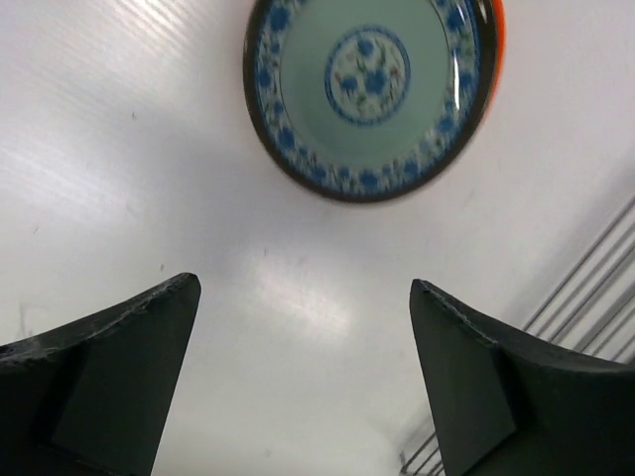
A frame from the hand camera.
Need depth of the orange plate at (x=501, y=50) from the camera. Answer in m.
It's 0.231 metres away.
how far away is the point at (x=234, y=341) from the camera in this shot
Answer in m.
Looks like 0.302 metres.
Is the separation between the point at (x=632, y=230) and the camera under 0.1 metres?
No
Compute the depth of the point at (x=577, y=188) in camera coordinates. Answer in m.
The depth is 0.307 metres.
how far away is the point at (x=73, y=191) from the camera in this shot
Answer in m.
I'd say 0.227 metres.
